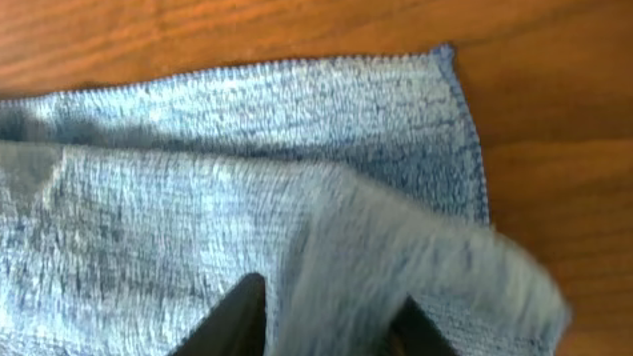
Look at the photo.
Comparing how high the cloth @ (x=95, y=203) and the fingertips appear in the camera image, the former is higher.
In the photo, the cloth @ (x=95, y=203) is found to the left of the gripper.
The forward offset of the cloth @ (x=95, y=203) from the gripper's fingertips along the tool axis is 2.1 in.
